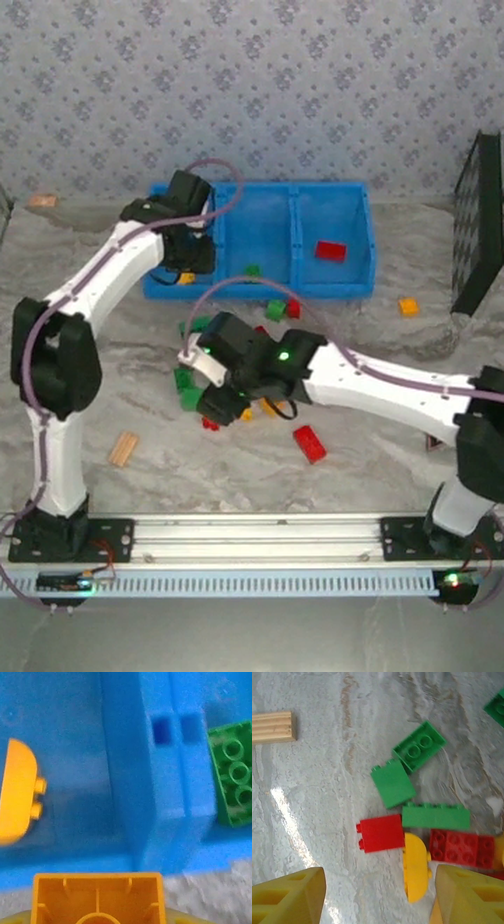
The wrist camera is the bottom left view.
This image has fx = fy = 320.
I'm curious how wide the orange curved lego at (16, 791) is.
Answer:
Around 2.1 cm across.
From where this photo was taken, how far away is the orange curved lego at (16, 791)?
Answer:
Approximately 18.8 cm.
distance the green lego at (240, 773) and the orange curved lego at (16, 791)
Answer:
It's about 14.3 cm.
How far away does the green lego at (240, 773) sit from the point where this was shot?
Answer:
Estimated at 20.7 cm.
